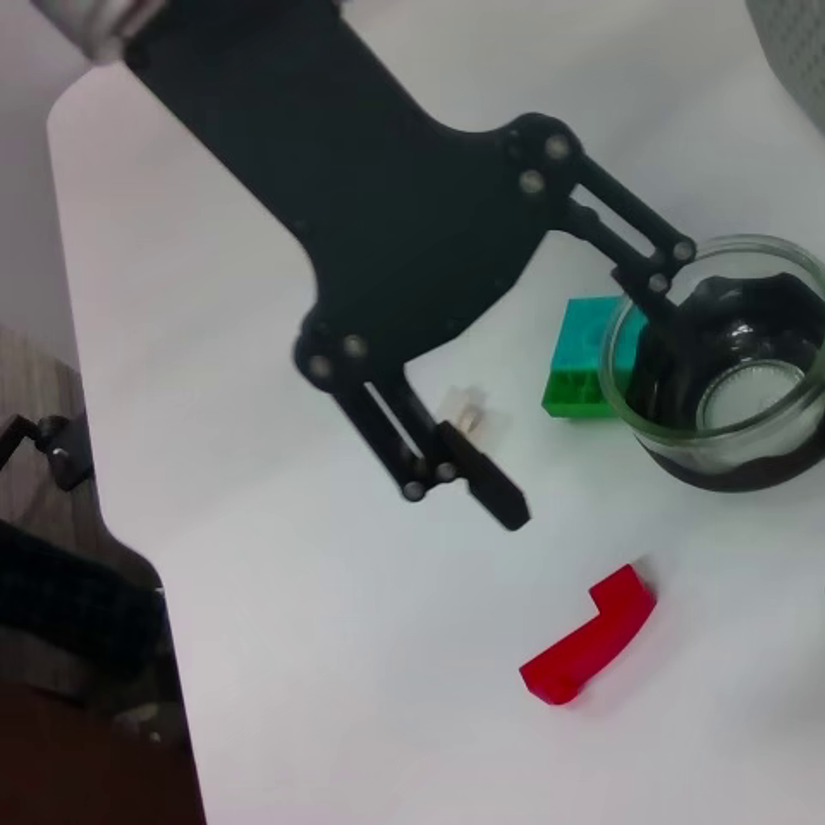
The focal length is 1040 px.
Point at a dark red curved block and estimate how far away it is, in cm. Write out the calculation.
Position in the image: (559, 671)
Edge pixels: (538, 696), (640, 581)
Size in pixels = sqrt((640 - 538)**2 + (696 - 581)**2) = 154 px
Physical size ~ 4.7 cm
Depth = focal length * physical size / size in pixels = 1040 * 4.7 / 154 = 31.7 cm
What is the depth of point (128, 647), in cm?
147.3
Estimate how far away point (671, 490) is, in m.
0.353
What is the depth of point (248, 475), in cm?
44.9
